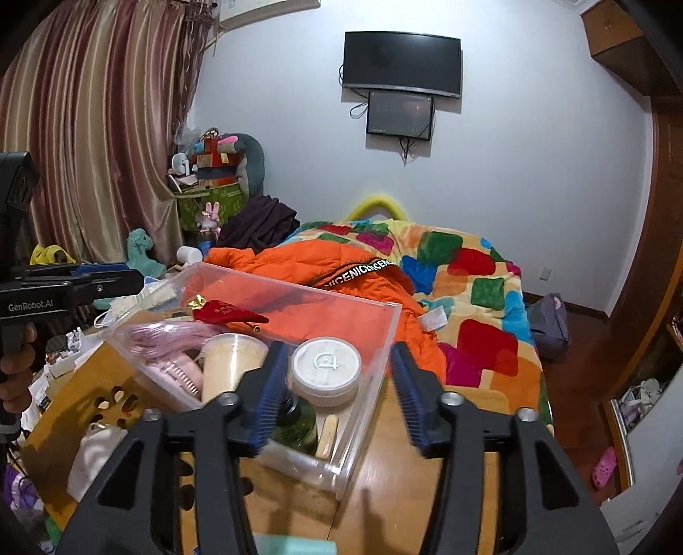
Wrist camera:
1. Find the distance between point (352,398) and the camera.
approximately 22.5cm
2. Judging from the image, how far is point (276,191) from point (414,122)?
approximately 111.5cm
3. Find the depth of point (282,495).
approximately 15.4cm
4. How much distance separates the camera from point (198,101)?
approximately 165.3cm
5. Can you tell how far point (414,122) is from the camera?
approximately 131.8cm
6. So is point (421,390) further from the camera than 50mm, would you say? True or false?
true
